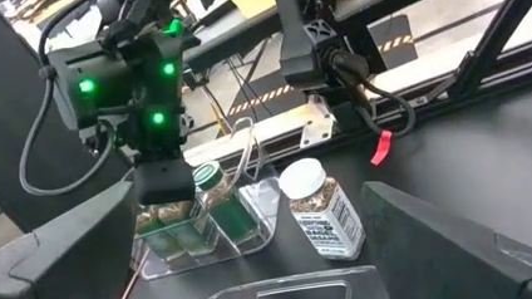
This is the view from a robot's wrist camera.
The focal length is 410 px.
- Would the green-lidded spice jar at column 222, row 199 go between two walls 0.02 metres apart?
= No.
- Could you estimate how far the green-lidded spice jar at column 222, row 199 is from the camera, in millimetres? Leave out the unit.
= 498
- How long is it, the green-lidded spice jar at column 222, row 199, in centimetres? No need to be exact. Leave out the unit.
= 11
